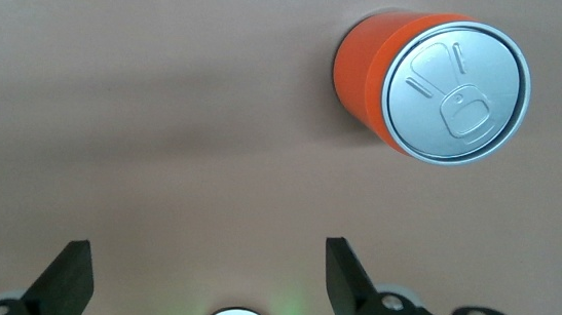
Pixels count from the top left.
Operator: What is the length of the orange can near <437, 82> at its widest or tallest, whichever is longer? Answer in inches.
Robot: 9.6 in
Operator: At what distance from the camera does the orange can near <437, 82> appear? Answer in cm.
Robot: 43.2 cm
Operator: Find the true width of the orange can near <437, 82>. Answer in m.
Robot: 0.164 m
